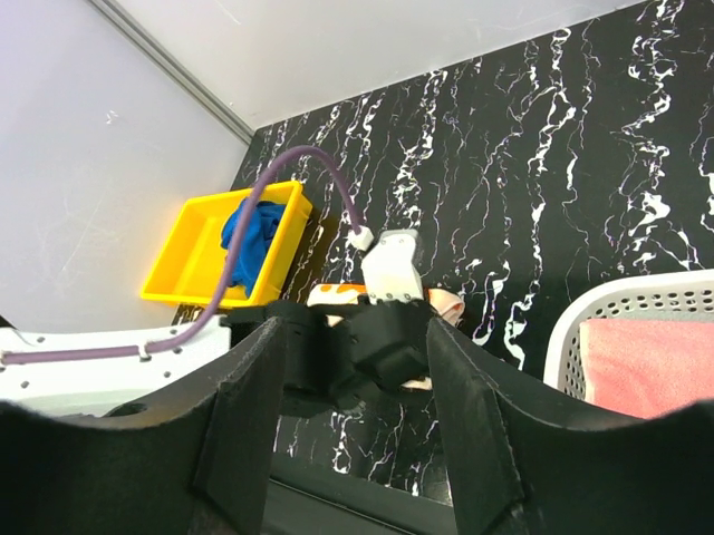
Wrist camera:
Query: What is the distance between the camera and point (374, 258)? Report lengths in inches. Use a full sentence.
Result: Along the camera's viewing axis, point (374, 258) is 16.7 inches out.
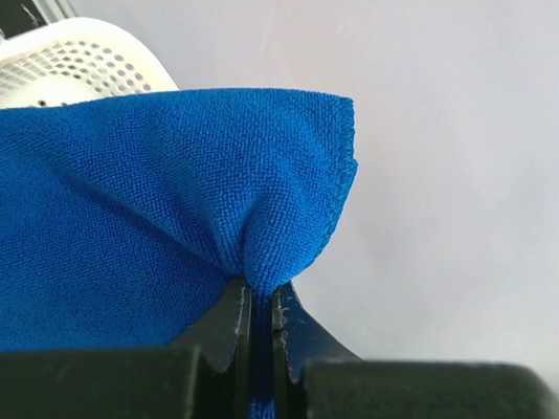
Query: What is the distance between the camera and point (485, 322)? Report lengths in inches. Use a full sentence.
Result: Along the camera's viewing axis, point (485, 322) is 18.9 inches out.
